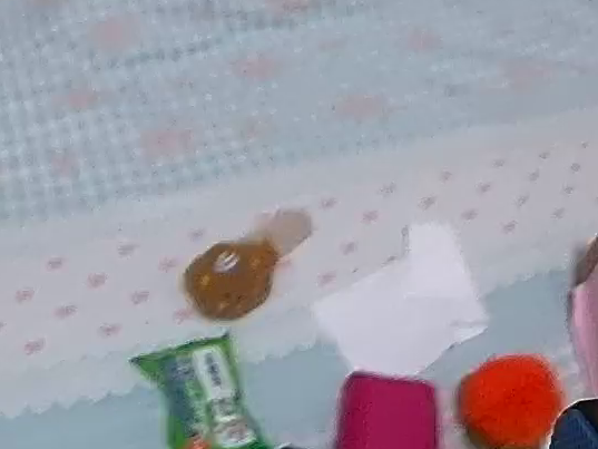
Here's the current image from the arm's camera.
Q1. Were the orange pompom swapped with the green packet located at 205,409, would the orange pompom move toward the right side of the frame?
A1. no

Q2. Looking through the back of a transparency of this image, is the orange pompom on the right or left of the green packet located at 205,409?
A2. left

